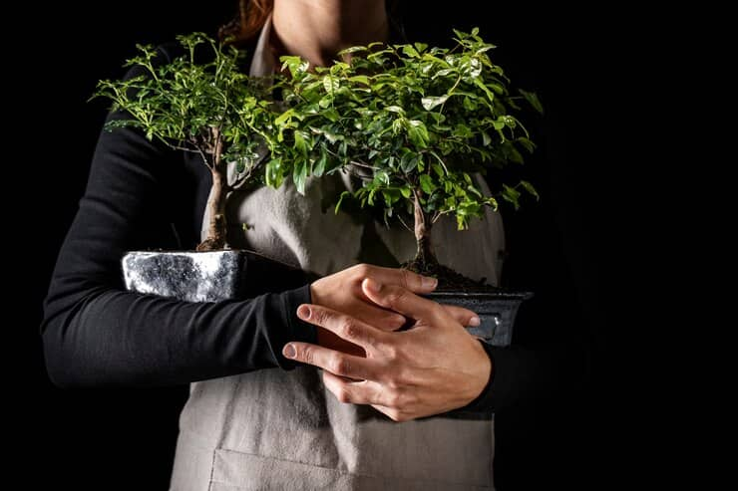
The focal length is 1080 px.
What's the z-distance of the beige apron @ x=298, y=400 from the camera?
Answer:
111.0 cm from the camera.
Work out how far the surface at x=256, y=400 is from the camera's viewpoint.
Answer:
Looks like 111.3 cm.
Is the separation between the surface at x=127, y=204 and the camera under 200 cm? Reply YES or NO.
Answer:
YES
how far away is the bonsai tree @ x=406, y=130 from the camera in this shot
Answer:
96.9 cm, roughly.
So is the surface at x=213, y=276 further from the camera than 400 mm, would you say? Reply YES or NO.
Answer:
YES
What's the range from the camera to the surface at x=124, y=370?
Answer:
That's 106.3 cm.
